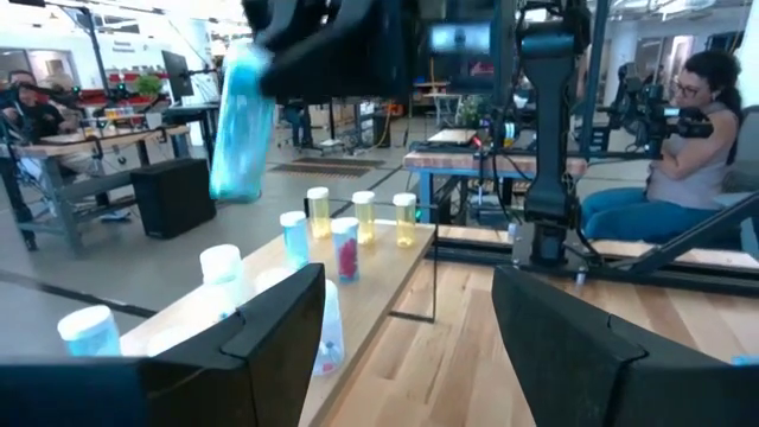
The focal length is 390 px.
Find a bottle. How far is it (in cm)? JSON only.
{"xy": [362, 196], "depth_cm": 47.5}
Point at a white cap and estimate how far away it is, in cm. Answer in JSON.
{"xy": [404, 199], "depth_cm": 45.5}
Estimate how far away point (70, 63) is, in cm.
355.1
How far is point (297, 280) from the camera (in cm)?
9.1
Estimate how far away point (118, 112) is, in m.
3.356
